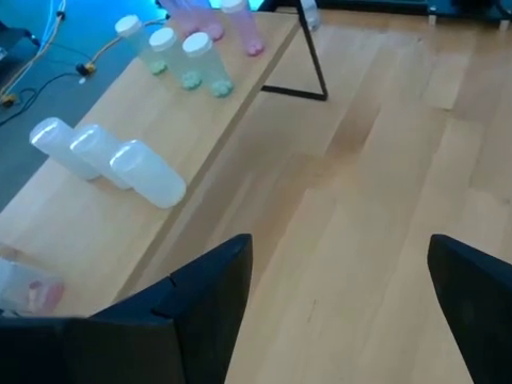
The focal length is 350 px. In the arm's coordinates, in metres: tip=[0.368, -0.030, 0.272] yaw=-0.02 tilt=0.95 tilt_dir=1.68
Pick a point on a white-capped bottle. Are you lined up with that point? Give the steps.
White-capped bottle: at (52, 134)
Where the gripper would land if lowered straight down: (372, 371)
Gap right in the picture ≈ -0.254 m
Gap up in the picture ≈ 0.169 m
Picture right, in the arm's axes = (cos(yaw), sin(yaw)) = (cos(-0.02), sin(-0.02)) = (1.000, -0.020)
Picture up, in the arm's axes = (-sin(yaw), cos(yaw)) = (0.020, 1.000)
Move = gap right × picture right + gap up × picture up = -0.254 × (1.000, -0.020) + 0.169 × (0.020, 1.000) = (-0.251, 0.174) m
Goal = tip + move = (0.368, -0.030) + (-0.251, 0.174) = (0.117, 0.144) m
Distance to move = √((-0.251)² + 0.174²) = 0.305 m
Lined up (within 0.02 m)? 0.305 ≥ 0.02, so no
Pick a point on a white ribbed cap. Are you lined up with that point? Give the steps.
White ribbed cap: at (128, 25)
Where the gripper would land if lowered straight down: (372, 371)
Gap right in the picture ≈ -0.217 m
Gap up in the picture ≈ 0.312 m
Picture right, in the arm's axes = (cos(yaw), sin(yaw)) = (cos(-0.02), sin(-0.02)) = (1.000, -0.020)
Picture up, in the arm's axes = (-sin(yaw), cos(yaw)) = (0.020, 1.000)
Move = gap right × picture right + gap up × picture up = -0.217 × (1.000, -0.020) + 0.312 × (0.020, 1.000) = (-0.211, 0.316) m
Goal = tip + move = (0.368, -0.030) + (-0.211, 0.316) = (0.157, 0.286) m
Distance to move = √((-0.211)² + 0.316²) = 0.380 m
Lined up (within 0.02 m)? 0.380 ≥ 0.02, so no
